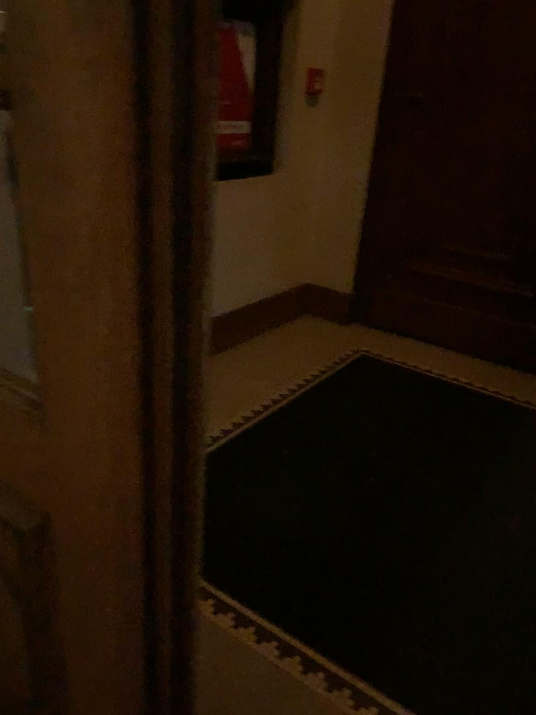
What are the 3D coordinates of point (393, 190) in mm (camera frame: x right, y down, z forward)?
(797, -1005, 3711)

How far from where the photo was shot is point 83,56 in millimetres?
484

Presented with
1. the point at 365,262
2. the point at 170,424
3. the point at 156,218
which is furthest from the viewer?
the point at 365,262

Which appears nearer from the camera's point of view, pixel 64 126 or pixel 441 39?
pixel 64 126

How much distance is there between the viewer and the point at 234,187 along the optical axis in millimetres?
3254

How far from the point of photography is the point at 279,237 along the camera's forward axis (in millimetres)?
3756

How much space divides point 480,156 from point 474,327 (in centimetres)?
100

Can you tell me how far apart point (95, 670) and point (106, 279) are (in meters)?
0.58

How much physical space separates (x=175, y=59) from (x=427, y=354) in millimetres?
3414

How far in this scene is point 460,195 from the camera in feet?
11.5

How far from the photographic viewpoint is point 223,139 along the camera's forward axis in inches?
125

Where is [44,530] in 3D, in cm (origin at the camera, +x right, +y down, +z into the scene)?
(-30, 24, 80)

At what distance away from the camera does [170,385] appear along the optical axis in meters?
0.58

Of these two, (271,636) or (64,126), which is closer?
(64,126)

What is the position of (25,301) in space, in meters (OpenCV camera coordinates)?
(-0.96, -0.19, 2.33)

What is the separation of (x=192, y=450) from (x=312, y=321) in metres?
3.47

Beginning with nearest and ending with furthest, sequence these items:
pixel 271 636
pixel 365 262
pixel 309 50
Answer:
pixel 271 636 → pixel 309 50 → pixel 365 262

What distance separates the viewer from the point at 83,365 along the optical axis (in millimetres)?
610

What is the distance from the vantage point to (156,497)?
2.04ft

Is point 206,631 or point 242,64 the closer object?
point 206,631

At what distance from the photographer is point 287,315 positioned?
4.02 meters

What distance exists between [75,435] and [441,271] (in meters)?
3.34

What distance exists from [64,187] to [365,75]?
136 inches
